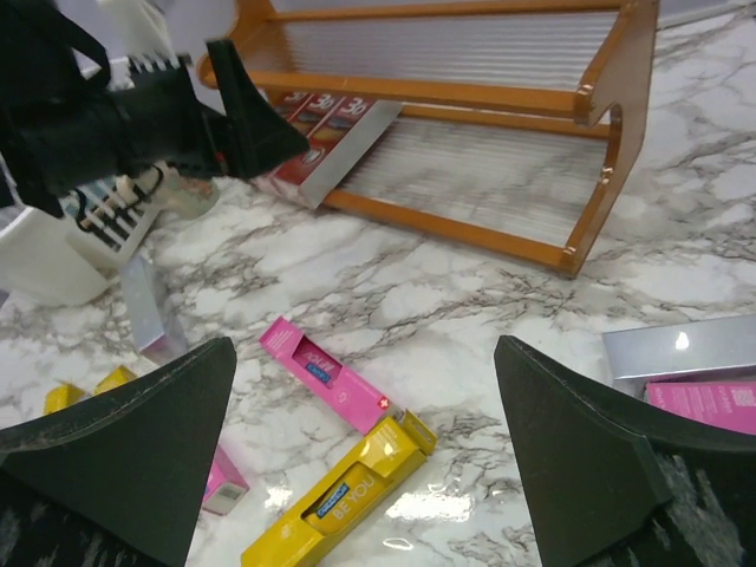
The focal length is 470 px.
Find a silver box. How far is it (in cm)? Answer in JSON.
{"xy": [715, 349], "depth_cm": 31.2}
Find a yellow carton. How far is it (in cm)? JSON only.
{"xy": [392, 451], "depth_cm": 36.1}
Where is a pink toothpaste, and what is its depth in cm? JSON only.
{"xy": [332, 380], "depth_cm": 42.3}
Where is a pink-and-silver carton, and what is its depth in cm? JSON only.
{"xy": [227, 487], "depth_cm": 40.1}
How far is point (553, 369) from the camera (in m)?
0.11
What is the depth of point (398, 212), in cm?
52.1
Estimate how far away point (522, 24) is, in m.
0.41
